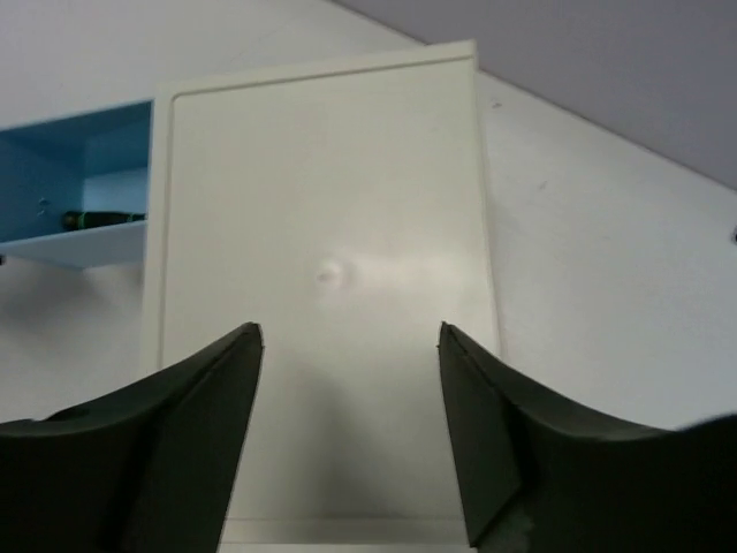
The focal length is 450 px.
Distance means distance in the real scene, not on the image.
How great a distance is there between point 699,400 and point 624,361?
0.06 metres

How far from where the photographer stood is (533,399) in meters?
0.08

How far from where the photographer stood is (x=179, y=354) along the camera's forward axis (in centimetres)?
21.1

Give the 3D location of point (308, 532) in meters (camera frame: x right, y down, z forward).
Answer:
(-0.026, 0.105, 0.188)

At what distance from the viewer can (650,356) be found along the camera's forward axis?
330 millimetres

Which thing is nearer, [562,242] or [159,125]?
[159,125]

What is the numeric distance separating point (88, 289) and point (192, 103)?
0.830 ft

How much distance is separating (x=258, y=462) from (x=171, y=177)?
0.482 ft

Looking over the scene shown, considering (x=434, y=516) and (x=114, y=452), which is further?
(x=434, y=516)

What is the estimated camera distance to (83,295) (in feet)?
1.32

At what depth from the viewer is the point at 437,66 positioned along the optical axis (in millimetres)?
220

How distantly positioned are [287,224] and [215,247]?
0.04m

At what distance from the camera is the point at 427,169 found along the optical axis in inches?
8.31

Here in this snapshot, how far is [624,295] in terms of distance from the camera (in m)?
0.34

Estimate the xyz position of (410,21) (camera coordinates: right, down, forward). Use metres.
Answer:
(0.037, -0.233, 0.399)

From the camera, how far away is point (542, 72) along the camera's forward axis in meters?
0.36

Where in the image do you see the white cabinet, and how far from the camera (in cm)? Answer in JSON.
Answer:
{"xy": [324, 207], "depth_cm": 21.5}

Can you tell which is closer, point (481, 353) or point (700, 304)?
point (481, 353)
